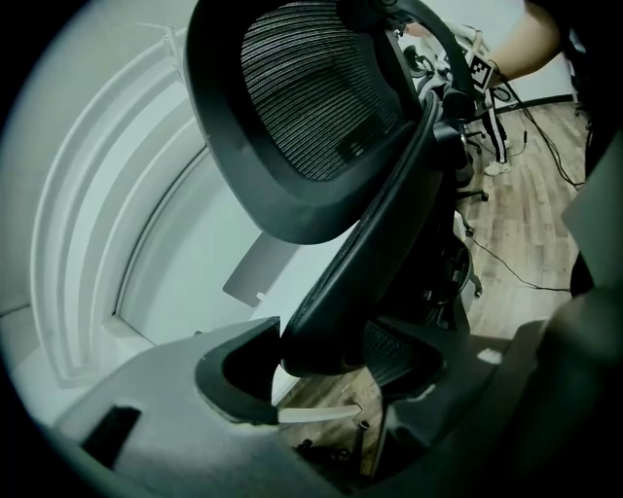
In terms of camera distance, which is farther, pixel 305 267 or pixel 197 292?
pixel 197 292

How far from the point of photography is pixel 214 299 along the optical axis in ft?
3.283

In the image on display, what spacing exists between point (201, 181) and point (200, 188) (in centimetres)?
5.1

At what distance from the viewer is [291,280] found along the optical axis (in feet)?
2.434

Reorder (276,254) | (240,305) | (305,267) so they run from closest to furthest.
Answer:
1. (305,267)
2. (276,254)
3. (240,305)

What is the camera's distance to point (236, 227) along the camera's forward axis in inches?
39.71

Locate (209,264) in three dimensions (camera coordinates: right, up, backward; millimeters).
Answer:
(-779, -124, -962)

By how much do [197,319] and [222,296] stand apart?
0.330 meters

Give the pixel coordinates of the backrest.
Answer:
(380,234)

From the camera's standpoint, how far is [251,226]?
1.053 meters

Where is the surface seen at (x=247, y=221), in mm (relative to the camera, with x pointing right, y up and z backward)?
(-496, 198, -1036)

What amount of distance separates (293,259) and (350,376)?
0.953 meters

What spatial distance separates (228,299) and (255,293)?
1.351ft

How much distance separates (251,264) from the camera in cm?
80.4

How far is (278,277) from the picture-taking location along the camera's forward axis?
34.46 inches

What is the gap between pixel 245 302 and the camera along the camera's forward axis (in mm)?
813

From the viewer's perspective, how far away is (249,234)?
41.49 inches
